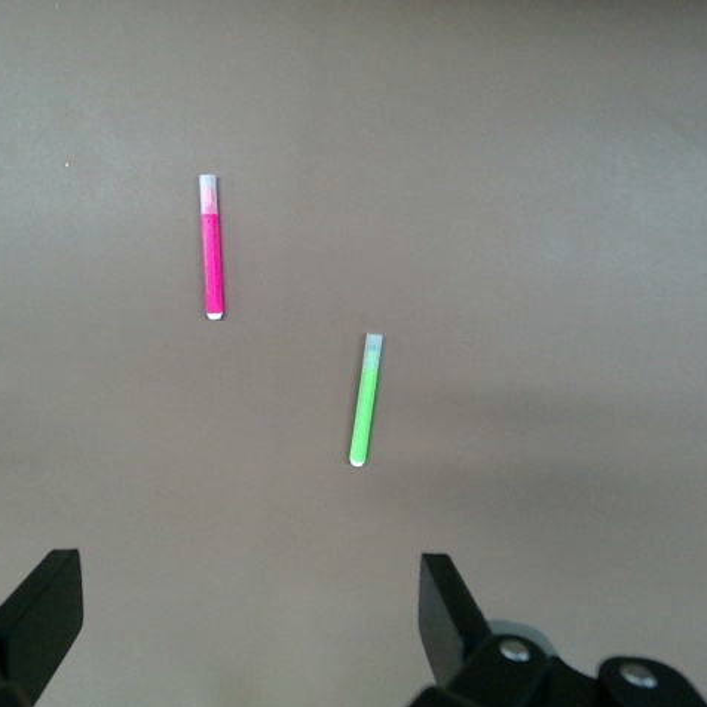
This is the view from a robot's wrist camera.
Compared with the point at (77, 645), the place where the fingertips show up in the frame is higher.
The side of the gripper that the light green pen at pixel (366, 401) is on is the right.
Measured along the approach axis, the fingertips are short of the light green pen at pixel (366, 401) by 39.4 centimeters.
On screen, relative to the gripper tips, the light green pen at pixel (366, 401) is higher.
